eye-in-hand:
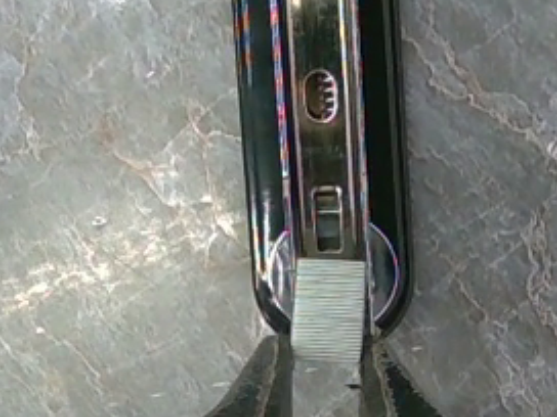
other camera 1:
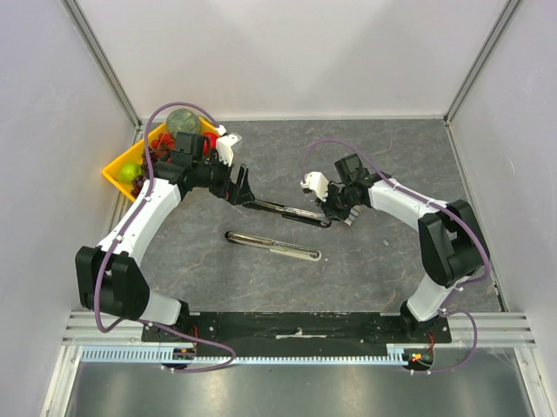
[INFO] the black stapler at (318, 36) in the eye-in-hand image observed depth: 6 inches.
